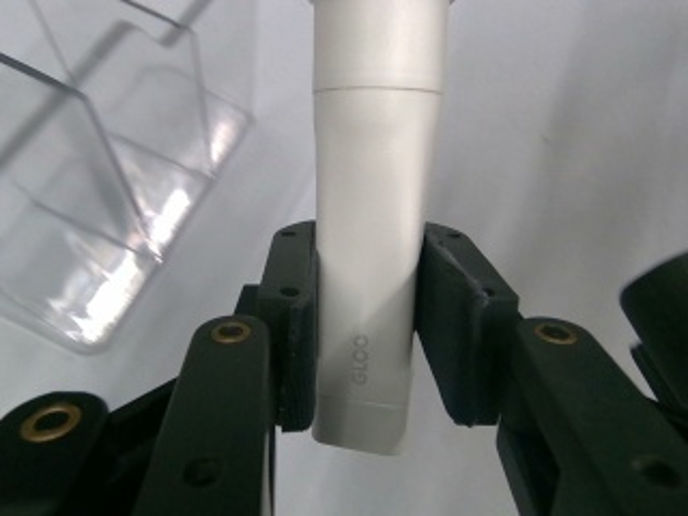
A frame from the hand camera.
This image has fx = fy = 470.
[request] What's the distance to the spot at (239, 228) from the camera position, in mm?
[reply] Looks like 194mm.
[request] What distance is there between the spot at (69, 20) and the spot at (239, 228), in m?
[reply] Best guess: 0.119m.
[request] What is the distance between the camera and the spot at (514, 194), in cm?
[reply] Roughly 22.9cm.
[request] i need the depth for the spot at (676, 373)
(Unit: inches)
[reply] Estimated at 3.1in.
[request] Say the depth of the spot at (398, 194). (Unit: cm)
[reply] Close to 9.1cm.
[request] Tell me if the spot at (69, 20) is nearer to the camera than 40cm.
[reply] yes
